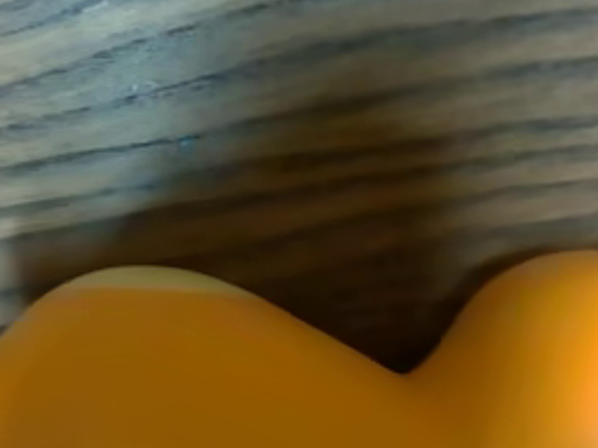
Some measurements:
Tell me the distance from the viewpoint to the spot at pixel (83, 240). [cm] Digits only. 13.8
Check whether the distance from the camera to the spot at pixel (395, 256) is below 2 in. no
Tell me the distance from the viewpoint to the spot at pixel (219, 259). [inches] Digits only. 5.5
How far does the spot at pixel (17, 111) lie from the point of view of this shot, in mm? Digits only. 132
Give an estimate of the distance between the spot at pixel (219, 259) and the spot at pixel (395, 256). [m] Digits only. 0.032
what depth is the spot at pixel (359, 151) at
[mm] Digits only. 134
